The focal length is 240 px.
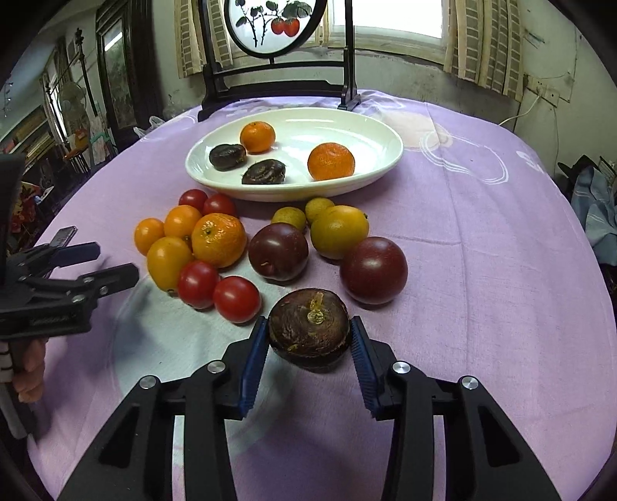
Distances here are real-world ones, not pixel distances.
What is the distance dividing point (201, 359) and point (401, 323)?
12.8 centimetres

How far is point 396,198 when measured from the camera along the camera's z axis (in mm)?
216

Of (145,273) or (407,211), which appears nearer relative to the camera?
(145,273)

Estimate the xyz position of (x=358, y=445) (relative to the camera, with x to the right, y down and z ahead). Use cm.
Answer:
(2.5, 9.5, 9.4)

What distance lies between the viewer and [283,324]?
108 mm

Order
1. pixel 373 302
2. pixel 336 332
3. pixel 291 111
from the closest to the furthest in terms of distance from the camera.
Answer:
pixel 336 332
pixel 373 302
pixel 291 111

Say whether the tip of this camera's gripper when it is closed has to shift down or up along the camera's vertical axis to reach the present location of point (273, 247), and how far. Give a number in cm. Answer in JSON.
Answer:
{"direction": "up", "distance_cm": 4.5}

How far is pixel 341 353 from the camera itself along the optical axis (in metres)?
0.105

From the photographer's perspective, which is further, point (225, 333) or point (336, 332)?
point (225, 333)

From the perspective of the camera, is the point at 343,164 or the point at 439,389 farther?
the point at 343,164

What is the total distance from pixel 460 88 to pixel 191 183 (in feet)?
3.527

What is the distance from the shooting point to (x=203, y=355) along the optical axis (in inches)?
5.13

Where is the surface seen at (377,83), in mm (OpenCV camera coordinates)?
(295, -781, 787)

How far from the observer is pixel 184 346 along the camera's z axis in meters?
0.133

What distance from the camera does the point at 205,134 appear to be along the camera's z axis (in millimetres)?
357

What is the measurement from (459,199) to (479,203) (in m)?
0.026

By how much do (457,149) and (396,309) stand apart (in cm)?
29.1

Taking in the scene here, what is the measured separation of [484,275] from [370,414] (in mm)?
137

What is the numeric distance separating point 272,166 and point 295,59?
1.044 m

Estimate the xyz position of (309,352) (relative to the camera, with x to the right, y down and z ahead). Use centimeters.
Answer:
(0.0, 4.0, 10.0)

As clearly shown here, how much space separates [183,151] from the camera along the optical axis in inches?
12.72

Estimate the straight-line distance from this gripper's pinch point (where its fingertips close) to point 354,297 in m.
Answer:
0.031

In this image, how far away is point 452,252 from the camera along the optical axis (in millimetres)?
170

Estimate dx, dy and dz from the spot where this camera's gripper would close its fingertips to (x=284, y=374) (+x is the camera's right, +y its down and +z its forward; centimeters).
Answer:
(-1.5, 2.7, -0.6)

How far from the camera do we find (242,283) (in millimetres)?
138

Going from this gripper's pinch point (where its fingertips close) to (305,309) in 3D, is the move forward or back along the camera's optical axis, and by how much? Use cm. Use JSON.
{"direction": "back", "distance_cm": 1.9}

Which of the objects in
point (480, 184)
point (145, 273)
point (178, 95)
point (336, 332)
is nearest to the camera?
point (336, 332)
